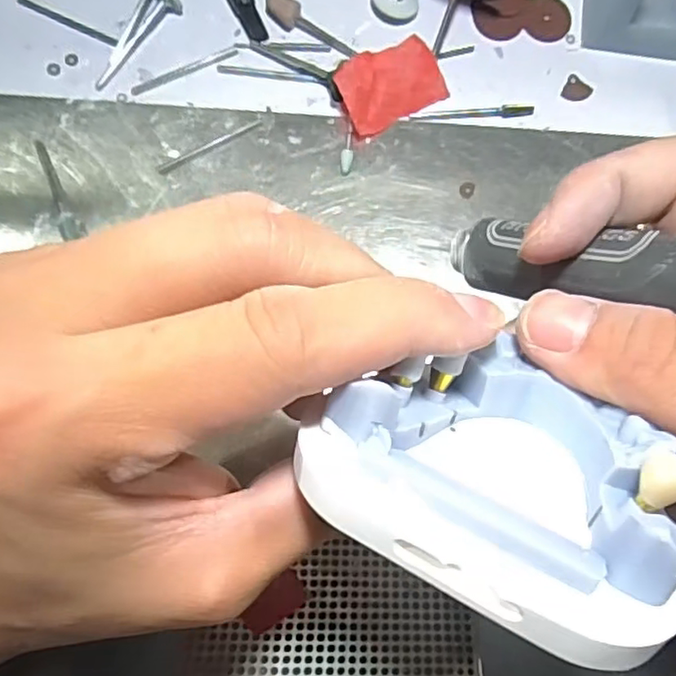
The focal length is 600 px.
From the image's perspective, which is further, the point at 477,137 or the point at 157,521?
the point at 477,137

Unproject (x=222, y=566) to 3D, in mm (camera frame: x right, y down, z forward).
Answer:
(-23, 47, 122)

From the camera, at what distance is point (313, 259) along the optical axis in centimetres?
11.4

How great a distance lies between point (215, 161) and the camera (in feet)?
0.825

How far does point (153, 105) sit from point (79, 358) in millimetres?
186

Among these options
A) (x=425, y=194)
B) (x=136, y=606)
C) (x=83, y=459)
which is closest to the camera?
(x=83, y=459)

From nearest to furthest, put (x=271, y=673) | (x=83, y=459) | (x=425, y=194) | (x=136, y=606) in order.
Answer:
(x=83, y=459) → (x=136, y=606) → (x=271, y=673) → (x=425, y=194)

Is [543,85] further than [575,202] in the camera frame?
Yes

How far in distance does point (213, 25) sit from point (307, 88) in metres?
0.045

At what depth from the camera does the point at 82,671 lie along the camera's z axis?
243 millimetres

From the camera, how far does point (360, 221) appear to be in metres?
0.242

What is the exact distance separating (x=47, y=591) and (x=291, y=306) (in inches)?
2.70

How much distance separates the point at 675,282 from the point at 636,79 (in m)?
0.166

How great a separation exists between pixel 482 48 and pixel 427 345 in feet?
0.623

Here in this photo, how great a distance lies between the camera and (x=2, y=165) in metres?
0.253

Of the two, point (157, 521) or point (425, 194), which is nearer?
point (157, 521)

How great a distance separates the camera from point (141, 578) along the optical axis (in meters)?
0.119

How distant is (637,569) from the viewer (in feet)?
0.319

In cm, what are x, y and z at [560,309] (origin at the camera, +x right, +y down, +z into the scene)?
(5.1, -0.6, 13.4)

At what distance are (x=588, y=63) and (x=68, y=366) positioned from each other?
0.802 feet

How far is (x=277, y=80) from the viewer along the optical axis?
259 mm

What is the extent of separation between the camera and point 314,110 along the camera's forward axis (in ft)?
0.839

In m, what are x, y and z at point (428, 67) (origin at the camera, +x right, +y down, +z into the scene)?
(0.037, -0.104, 0.250)
